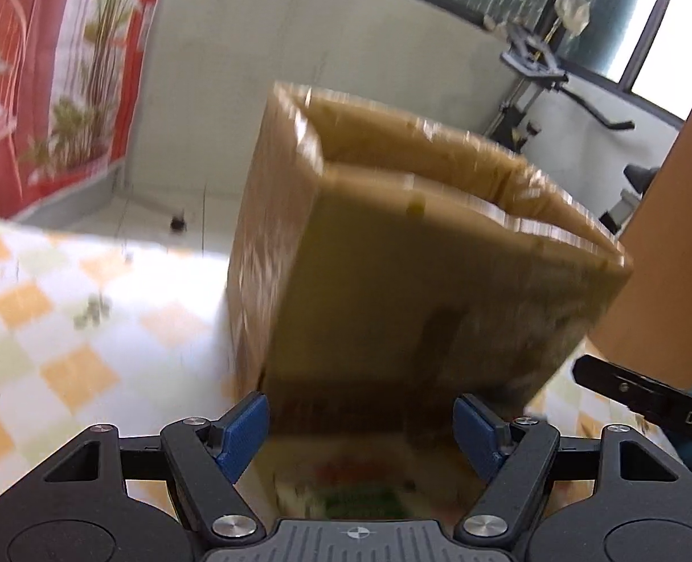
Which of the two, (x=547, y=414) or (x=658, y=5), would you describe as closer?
(x=547, y=414)

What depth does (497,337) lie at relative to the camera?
0.987 ft

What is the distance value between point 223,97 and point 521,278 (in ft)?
4.75

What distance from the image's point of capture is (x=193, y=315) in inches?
15.74

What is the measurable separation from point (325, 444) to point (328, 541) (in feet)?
0.95

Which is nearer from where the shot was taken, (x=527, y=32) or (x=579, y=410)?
(x=579, y=410)

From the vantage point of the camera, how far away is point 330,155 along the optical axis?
0.38 m

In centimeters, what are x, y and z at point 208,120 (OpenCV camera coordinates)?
(-51.1, -59.6, 144.9)

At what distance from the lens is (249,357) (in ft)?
1.01

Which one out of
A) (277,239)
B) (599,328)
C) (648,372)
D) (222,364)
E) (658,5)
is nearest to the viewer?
(277,239)

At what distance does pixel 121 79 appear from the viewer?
102.2 cm

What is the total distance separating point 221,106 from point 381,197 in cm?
144.8

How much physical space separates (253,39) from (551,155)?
1206 mm

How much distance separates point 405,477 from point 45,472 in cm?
31.0

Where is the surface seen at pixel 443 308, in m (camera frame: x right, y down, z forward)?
(0.061, 0.017, 0.263)

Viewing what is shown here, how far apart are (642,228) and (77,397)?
81.4 centimetres

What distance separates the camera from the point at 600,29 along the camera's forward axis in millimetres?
1385

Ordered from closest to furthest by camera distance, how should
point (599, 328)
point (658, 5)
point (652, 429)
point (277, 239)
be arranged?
point (277, 239)
point (652, 429)
point (599, 328)
point (658, 5)

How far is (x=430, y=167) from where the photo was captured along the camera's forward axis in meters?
0.42

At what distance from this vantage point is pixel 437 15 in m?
1.41

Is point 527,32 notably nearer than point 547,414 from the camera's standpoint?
No

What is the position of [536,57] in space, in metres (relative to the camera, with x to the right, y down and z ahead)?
(0.677, -0.816, 1.272)

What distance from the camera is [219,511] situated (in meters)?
0.06
